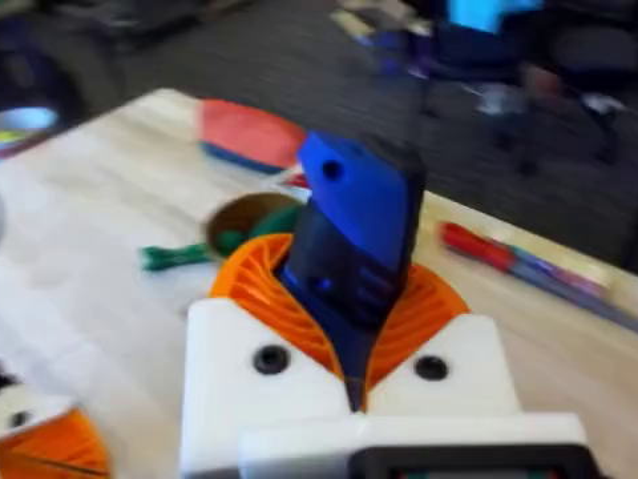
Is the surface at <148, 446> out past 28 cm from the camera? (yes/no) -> Yes
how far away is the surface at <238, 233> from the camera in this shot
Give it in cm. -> ~62.4 cm
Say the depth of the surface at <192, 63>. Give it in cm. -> ~360.9 cm
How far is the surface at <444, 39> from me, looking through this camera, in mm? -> ~2117 mm
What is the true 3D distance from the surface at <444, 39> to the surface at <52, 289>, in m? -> ~1.959 m
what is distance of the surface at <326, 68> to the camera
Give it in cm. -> ~342.0 cm
